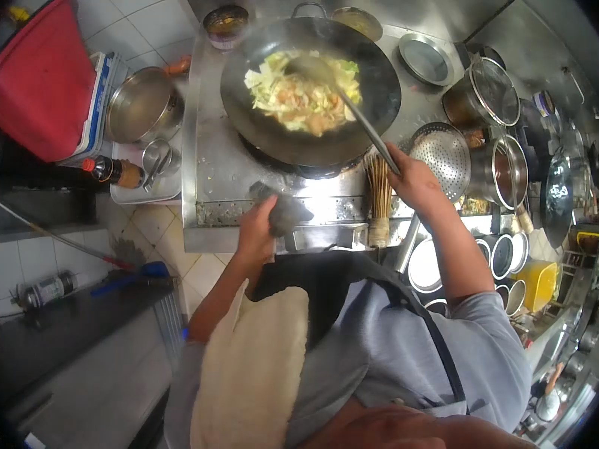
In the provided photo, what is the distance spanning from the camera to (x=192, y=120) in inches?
24.11

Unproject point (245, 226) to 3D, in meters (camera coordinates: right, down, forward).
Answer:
(-0.101, 0.005, 0.423)

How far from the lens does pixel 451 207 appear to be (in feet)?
1.08

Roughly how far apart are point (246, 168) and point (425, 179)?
1.600 feet

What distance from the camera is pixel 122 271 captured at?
4.111 feet

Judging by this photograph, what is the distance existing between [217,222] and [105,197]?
1277 millimetres

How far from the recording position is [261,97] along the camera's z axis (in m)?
0.53

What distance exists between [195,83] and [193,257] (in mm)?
1099

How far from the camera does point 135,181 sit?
614mm

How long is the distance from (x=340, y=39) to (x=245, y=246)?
0.56 metres

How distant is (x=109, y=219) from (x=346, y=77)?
67.89 inches

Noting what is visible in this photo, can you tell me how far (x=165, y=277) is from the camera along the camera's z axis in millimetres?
1300

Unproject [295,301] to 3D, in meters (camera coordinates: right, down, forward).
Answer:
(-0.005, 0.092, 0.265)

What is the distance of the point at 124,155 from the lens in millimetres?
656

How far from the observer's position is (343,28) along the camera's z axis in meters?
0.44

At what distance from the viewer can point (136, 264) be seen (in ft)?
4.22

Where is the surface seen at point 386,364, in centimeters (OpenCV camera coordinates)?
(8.2, 13.2, 17.6)

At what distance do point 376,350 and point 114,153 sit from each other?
99.3 centimetres
